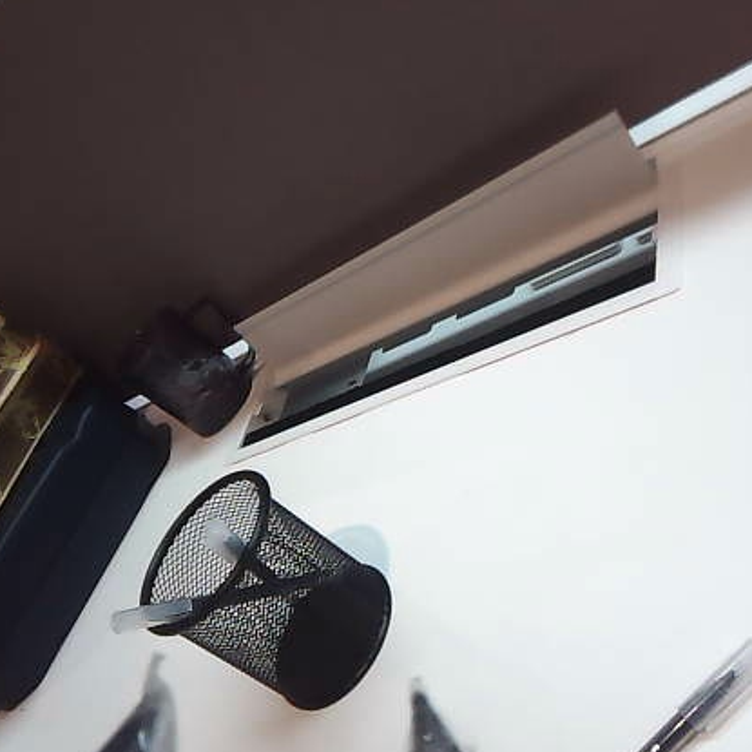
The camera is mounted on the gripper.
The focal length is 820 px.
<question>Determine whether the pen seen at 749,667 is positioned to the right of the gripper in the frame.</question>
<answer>yep</answer>
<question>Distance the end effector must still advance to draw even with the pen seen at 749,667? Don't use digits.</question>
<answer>one hundred thirty-six millimetres</answer>
